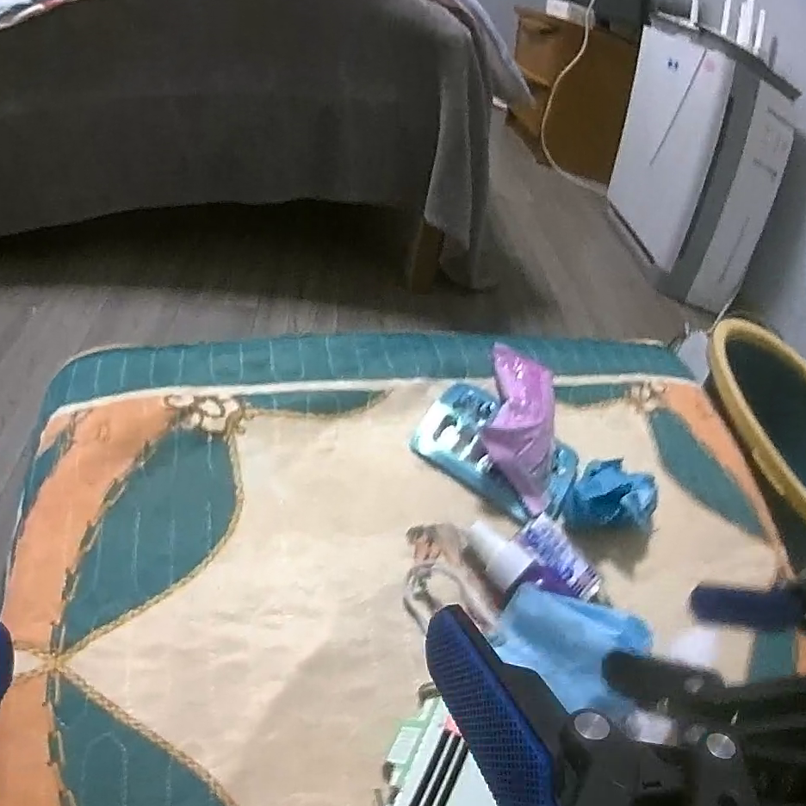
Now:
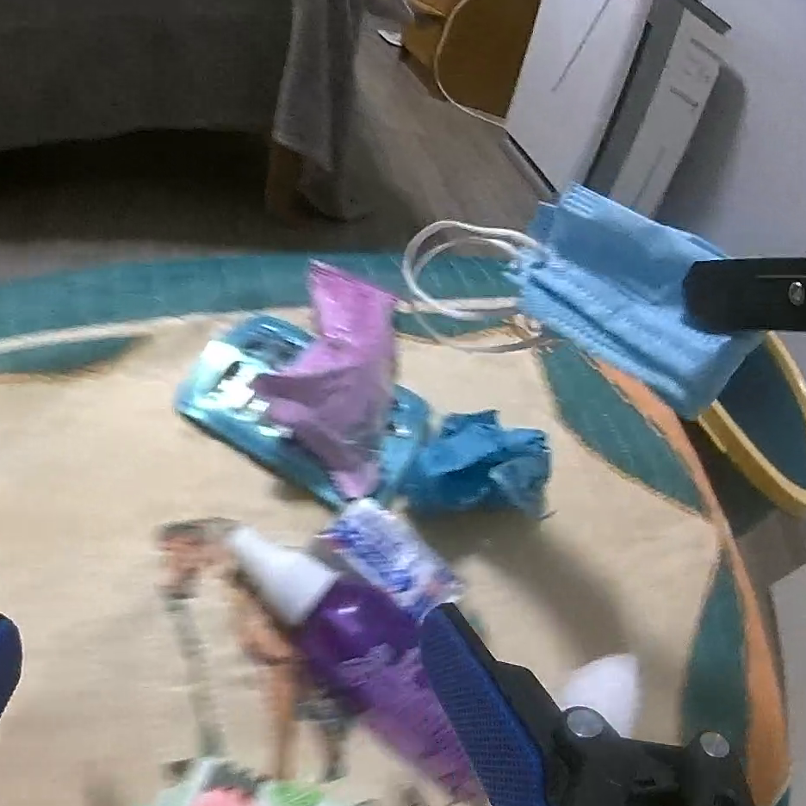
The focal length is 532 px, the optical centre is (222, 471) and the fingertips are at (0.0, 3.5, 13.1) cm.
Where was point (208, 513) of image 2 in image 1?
[440, 521]
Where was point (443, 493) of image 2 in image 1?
[592, 512]
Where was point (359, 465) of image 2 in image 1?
[539, 492]
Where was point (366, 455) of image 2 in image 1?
[543, 486]
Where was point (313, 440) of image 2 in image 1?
[511, 473]
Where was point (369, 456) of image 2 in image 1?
[544, 486]
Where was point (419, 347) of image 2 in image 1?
[568, 411]
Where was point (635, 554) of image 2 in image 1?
[714, 567]
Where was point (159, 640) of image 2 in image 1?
[412, 605]
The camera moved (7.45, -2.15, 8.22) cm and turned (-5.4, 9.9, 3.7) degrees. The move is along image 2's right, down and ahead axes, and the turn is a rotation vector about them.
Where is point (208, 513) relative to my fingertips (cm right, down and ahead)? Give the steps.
Same point in image 1: (440, 521)
Lens distortion: too large to triangulate
Depth ≈ 20.4 cm
Right of the camera = (x − centre x) × depth ÷ focal length = (208 − 222) × 20.4 ÷ 532 = -0.5 cm
Down from the camera = (y − centre y) × depth ÷ focal length = (513 − 471) × 20.4 ÷ 532 = 1.6 cm
From the fingertips = (right, down, depth) − fingertips = (-0.5, 1.6, 20.4) − (0.0, 3.5, 13.1) = (-0.5, -1.9, 7.3) cm
Would the fingertips close on that exact spot? no
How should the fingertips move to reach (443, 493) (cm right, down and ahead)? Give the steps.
Same point in image 1: (592, 512)
Lens distortion: large, but it mostly cancels out here
With the camera's turn undone = (592, 512) rotated by (5.4, -9.9, -3.7) degrees = (469, 441)
Disparity in y = 441 − 493 = -52 px
Pixels from centre = 441 − 471 = -30 px
Depth = (focal length × move down − pixels from centre × move ahead) ÷ disparity = (532 × (-2.15) − (-30) × 8.22) ÷ (-52) = (-1143.8 − (-246.6)) ÷ (-52) = -897.2 ÷ (-52) = 17.3 cm
Right of the camera ≈ 7.6 cm
Down from the camera ≈ 0.8 cm
From the fingertips = (right, down, depth) − fingertips = (7.6, 0.8, 17.3) − (0.0, 3.5, 13.1) = (7.6, -2.7, 4.2) cm
Would the fingertips close on that exact spot? no
